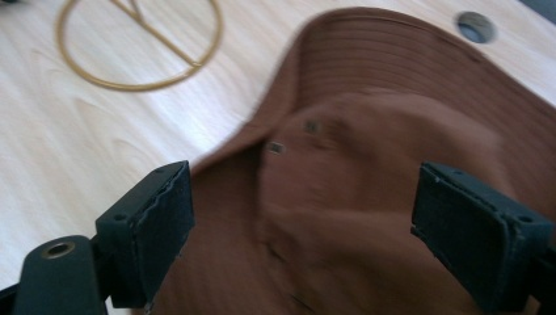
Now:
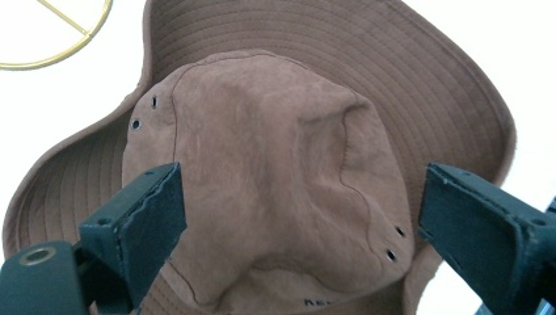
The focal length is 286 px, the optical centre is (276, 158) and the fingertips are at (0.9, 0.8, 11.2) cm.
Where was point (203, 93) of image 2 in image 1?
[380, 120]
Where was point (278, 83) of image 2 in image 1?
[451, 119]
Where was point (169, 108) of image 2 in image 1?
[331, 133]
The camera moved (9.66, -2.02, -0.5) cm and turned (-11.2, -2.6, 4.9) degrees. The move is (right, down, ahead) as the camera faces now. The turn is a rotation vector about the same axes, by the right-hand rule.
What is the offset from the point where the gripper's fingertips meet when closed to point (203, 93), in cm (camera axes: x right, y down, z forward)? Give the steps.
Same point in image 1: (380, 120)
Lens distortion: small
Without the rotation = (380, 120) rotated by (11.2, 2.6, -4.9) degrees = (394, 49)
Disparity in x = 394 - 203 = 191 px
Pixels from centre = 394 - 276 = 118 px
Depth = (focal length · move right - pixels from centre · move ahead) / disparity = (286 · 9.66 - 118 · (-0.5)) / 191 = (2762.76 - (-59)) / 191 = 2821.76 / 191 = 14.8 cm
Right of the camera = (x - centre x) · depth / focal length = (203 - 276) · 14.8 / 286 = -3.8 cm
Down from the camera = (y - centre y) · depth / focal length = (93 - 158) · 14.8 / 286 = -3.4 cm
Offset = (right, down, depth) - fingertips = (-3.8, -3.4, 14.8) - (0.9, 0.8, 11.2) = (-4.7, -4.2, 3.6) cm
Is that point where the fingertips would close? no
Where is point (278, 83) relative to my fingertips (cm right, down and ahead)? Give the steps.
Same point in image 1: (451, 119)
Lens distortion: small
Without the rotation = (451, 119) rotated by (11.2, 2.6, -4.9) degrees = (473, 41)
Disparity in x = 473 - 278 = 195 px
Pixels from centre = 473 - 276 = 197 px
Depth = (focal length · move right - pixels from centre · move ahead) / disparity = (286 · 9.66 - 197 · (-0.5)) / 195 = (2762.76 - (-98.5)) / 195 = 2861.26 / 195 = 14.7 cm
Right of the camera = (x - centre x) · depth / focal length = (278 - 276) · 14.7 / 286 = 0.1 cm
Down from the camera = (y - centre y) · depth / focal length = (83 - 158) · 14.7 / 286 = -3.9 cm
Offset = (right, down, depth) - fingertips = (0.1, -3.9, 14.7) - (0.9, 0.8, 11.2) = (-0.8, -4.7, 3.5) cm
Is that point where the fingertips would close? no
